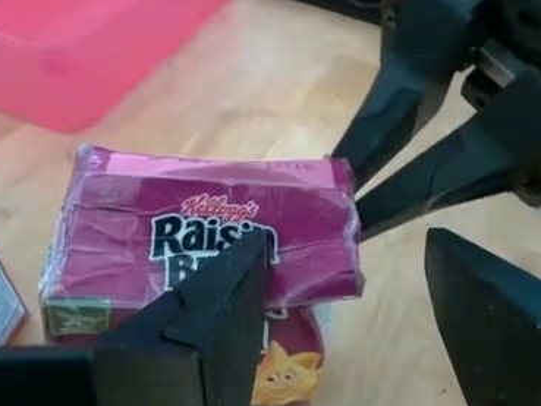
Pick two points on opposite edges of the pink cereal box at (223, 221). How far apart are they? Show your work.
Actual size ~ 7.0 cm
Endpoints: (51, 246), (353, 203)
Size in pixels = sqrt((353 - 51)**2 + (246 - 203)**2) = 305 px
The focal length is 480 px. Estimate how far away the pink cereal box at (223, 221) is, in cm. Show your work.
Distance from the camera = focal length * actual size / size in pixels = 480 * 7.0 / 305 = 11.0 cm
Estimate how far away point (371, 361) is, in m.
0.213
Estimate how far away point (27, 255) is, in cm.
22.8
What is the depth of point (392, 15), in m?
0.141
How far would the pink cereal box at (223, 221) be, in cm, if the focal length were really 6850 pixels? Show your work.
Distance from the camera = focal length * actual size / size in pixels = 6850 * 7.0 / 305 = 157.2 cm
